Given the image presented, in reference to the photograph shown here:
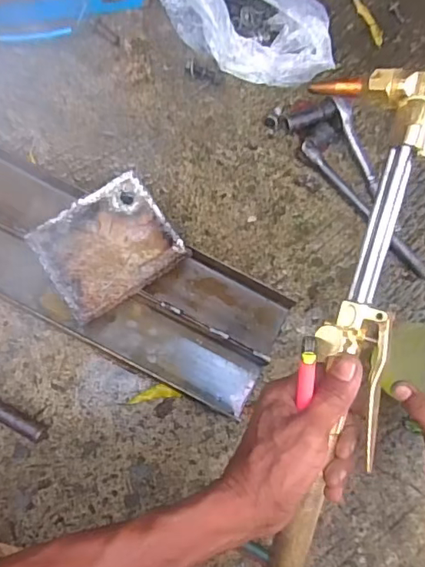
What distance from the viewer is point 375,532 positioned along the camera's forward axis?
579mm

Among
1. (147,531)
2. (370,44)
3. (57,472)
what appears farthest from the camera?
(370,44)

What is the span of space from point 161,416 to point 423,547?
1.121 ft

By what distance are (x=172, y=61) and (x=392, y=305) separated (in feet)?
1.37

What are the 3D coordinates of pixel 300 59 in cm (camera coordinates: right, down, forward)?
(11.3, -28.7, 69.7)

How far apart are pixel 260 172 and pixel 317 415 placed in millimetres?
402

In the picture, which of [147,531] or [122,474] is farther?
[122,474]

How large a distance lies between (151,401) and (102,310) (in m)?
0.12

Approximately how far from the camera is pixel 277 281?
2.103 ft

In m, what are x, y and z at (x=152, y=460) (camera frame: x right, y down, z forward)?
(-0.068, 0.200, 0.563)

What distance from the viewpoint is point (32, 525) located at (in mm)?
530

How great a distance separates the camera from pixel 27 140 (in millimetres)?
636

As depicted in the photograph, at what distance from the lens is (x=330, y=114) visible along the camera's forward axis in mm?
678

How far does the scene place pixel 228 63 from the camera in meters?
0.68

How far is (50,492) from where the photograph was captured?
54.0 cm

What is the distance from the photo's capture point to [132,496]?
0.55m

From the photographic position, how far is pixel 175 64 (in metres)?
0.69

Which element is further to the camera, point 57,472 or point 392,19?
point 392,19

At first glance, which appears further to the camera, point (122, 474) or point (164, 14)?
point (164, 14)

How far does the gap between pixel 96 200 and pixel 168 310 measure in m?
0.15

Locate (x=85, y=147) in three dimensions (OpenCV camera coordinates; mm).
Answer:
(-157, -166, 643)

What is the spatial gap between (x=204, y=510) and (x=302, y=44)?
599 mm

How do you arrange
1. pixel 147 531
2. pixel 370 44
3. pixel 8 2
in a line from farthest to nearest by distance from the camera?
1. pixel 370 44
2. pixel 8 2
3. pixel 147 531
